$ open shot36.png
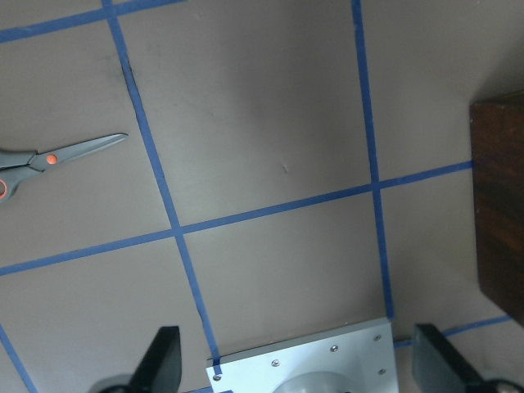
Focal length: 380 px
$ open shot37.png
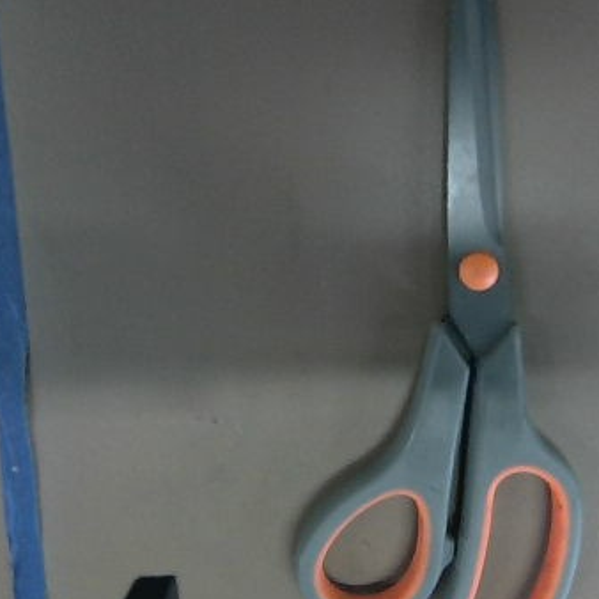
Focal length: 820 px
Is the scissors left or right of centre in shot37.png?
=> Right
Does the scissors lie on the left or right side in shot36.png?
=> Left
